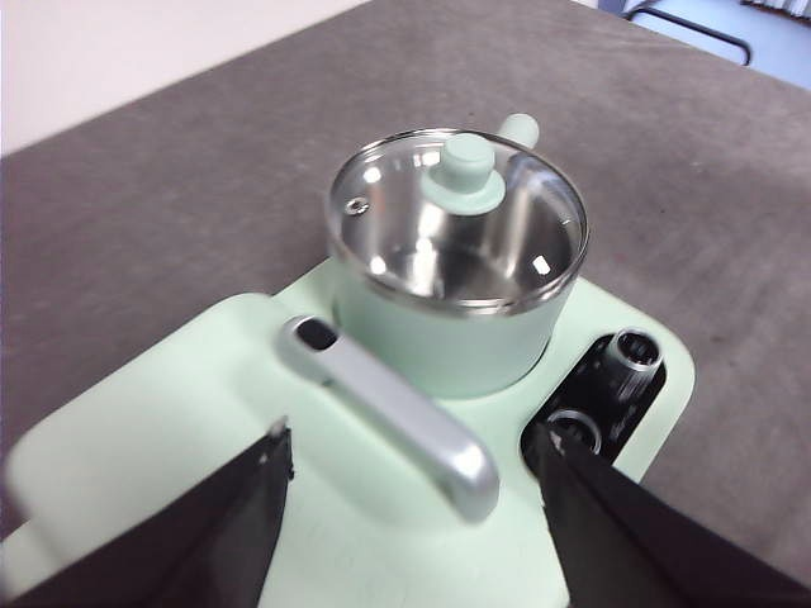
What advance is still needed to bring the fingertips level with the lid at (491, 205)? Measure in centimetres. 22.0 cm
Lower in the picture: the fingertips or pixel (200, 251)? the fingertips
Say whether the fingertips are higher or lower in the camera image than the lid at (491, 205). lower
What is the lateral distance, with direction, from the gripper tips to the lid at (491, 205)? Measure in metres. right 0.042 m
